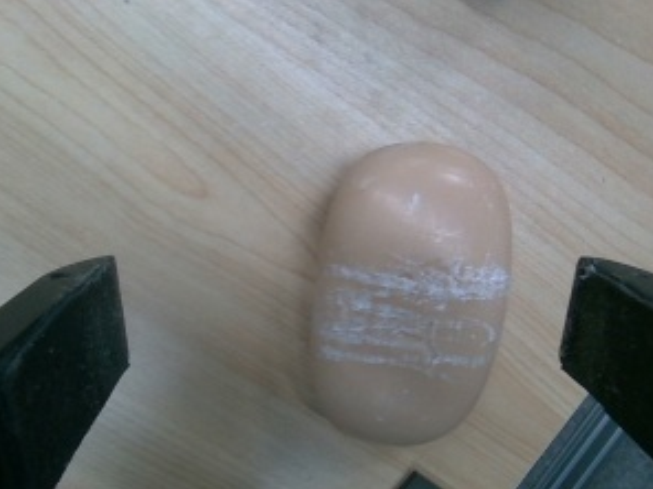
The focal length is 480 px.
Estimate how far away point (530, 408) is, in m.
0.168
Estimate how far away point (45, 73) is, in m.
0.138
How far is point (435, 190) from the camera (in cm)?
13.1
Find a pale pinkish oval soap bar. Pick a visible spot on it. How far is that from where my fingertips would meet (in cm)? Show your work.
Where the fingertips would meet: pixel (354, 289), depth: about 11.2 cm
Pale pinkish oval soap bar: pixel (413, 280), depth: about 13.4 cm
Ahead = object depth - fingertip depth = 13.4 - 11.2 = 2.2 cm
Right of the fingertips: about 1.8 cm
Down from the fingertips: about -0.1 cm
Straight-line distance = sqrt(ahead^2 + right^2 + down^2) = sqrt(2.2^2 + 1.8^2 + (-0.1)^2) = 2.8 cm
